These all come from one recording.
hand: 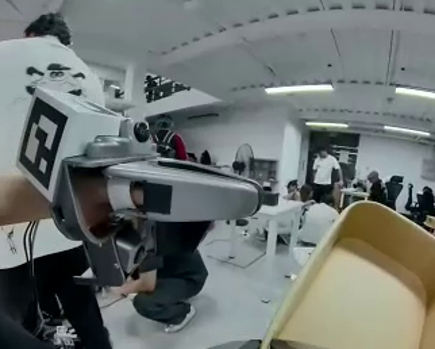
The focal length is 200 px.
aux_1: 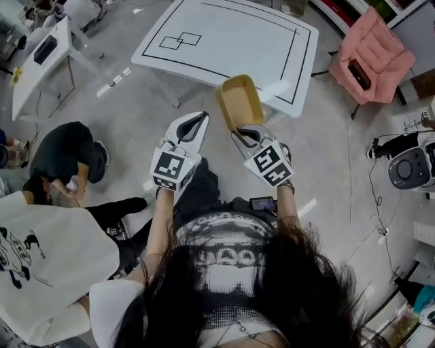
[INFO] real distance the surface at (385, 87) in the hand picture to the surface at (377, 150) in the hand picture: 3.3 meters
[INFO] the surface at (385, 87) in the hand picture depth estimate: 3.3 meters
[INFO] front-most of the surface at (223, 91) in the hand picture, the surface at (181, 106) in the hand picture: The surface at (223, 91) in the hand picture
